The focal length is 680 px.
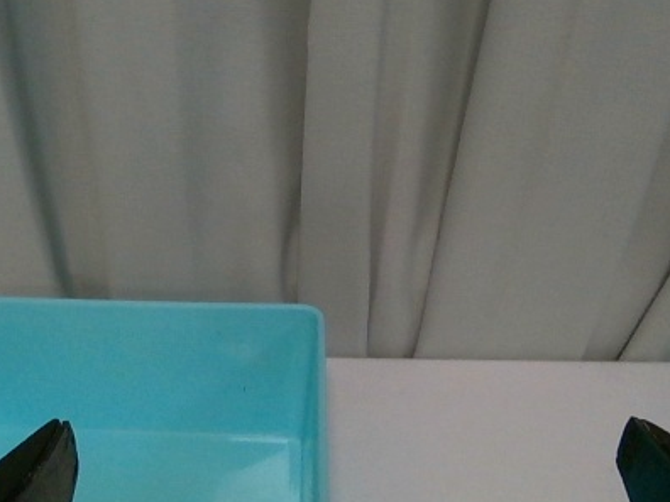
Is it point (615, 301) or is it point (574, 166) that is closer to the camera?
point (574, 166)

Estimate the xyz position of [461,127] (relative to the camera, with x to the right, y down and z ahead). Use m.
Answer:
(0.079, -0.078, 0.441)

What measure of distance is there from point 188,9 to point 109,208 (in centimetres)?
14.4

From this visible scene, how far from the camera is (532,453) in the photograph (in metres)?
0.46

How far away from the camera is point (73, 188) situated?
17.96 inches

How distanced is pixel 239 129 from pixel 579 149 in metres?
0.22

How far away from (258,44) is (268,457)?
0.851ft

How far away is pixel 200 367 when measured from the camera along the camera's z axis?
1.390 feet

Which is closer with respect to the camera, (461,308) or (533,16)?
(533,16)

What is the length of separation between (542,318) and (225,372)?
0.25 meters

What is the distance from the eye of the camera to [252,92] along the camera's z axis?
41.8 centimetres

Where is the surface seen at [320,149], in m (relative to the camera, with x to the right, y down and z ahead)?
(-0.010, -0.063, 0.427)

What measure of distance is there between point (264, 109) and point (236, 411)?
198 millimetres

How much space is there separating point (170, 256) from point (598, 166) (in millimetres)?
292

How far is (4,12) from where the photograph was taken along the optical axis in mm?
382

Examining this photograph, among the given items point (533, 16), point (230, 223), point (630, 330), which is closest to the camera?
point (533, 16)

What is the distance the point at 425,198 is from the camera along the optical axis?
0.47 meters

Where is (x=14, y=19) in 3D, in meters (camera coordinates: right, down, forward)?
(-0.191, -0.138, 0.392)

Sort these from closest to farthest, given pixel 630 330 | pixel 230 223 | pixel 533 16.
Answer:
pixel 533 16, pixel 230 223, pixel 630 330

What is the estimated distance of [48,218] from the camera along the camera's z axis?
45.5 cm

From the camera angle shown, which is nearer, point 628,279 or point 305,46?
point 305,46

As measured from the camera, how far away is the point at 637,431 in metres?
0.10

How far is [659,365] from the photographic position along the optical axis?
560 mm
